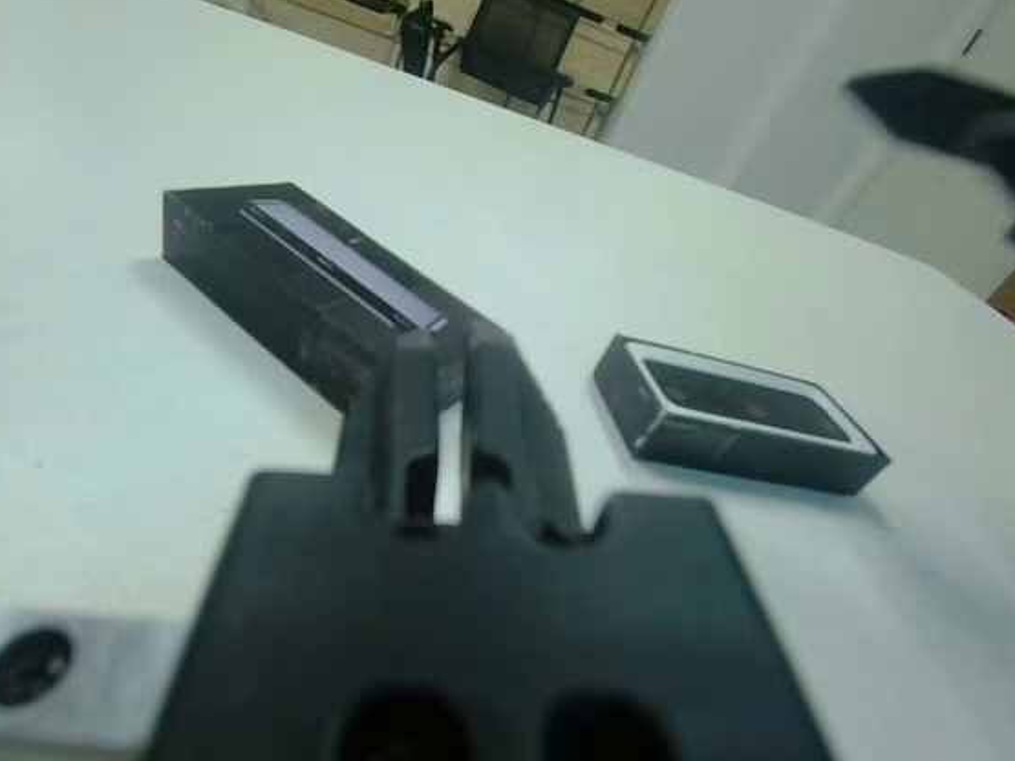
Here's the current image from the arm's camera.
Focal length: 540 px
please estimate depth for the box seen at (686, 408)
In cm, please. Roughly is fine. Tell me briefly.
Looking through the camera, the box seen at (686, 408) is about 20 centimetres away.
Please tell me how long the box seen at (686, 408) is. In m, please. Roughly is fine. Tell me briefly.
Lengthwise, the box seen at (686, 408) comes in at around 0.12 metres.
